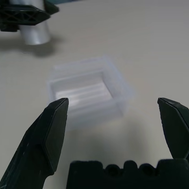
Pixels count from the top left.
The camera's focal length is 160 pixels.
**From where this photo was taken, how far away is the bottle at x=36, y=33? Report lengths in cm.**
The bottle at x=36, y=33 sits about 32.8 centimetres away.

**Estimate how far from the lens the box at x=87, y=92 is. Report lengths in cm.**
I'd say 26.0 centimetres.

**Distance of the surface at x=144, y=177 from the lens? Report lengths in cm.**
Approximately 5.6 centimetres.

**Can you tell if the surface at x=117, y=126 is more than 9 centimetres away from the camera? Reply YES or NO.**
YES.

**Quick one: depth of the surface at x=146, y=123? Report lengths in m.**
Approximately 0.212 metres.

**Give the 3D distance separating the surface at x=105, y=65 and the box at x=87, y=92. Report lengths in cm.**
Straight line: 7.7 centimetres.

